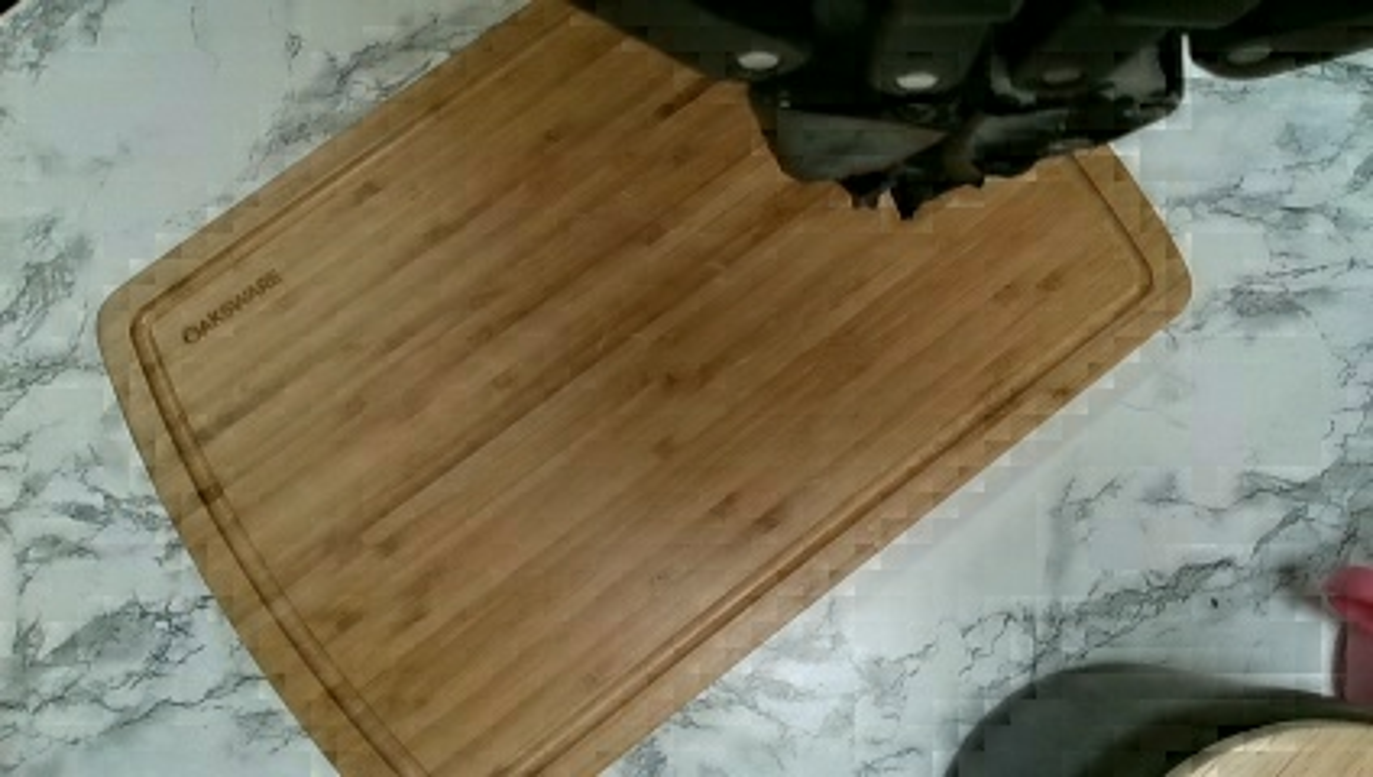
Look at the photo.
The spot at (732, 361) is 15 mm above the counter.
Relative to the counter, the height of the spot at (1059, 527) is 0 mm.
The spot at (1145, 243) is 16 mm above the counter.
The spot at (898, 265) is 16 mm above the counter.
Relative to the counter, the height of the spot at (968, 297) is 15 mm.
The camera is 429 mm above the counter.
